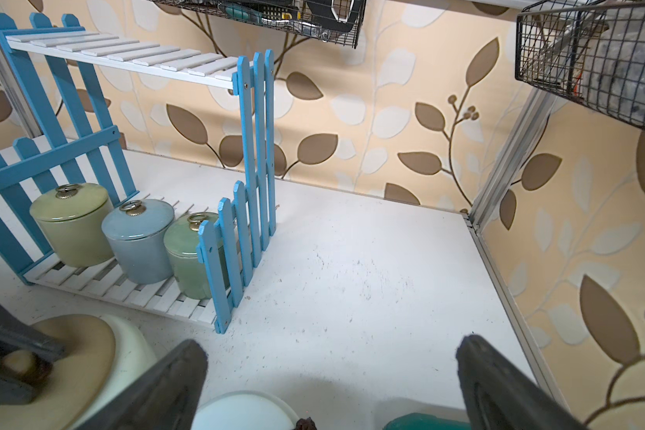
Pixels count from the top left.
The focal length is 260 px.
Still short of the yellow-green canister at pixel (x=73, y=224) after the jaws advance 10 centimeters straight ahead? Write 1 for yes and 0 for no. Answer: 1
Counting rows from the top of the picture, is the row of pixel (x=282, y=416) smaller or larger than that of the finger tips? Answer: larger
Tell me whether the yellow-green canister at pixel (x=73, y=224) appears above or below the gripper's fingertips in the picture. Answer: above
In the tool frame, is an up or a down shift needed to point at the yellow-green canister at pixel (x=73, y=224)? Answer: down
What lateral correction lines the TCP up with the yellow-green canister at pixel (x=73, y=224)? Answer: left by 335 millimeters
